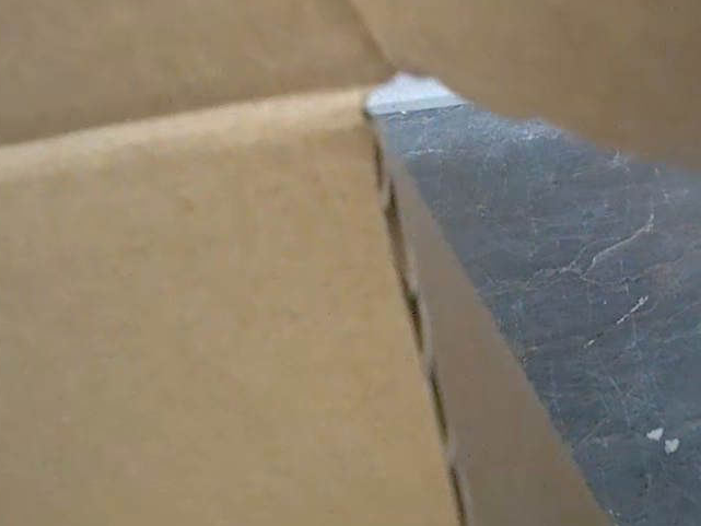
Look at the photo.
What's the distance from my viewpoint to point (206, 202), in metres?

about 0.080 m

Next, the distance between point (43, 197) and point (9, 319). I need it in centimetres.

about 3.3 cm

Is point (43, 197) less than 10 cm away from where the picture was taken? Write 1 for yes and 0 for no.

1

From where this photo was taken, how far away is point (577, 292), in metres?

about 0.315 m

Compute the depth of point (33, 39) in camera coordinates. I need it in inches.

about 2.7 in

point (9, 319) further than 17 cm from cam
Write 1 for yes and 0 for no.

0

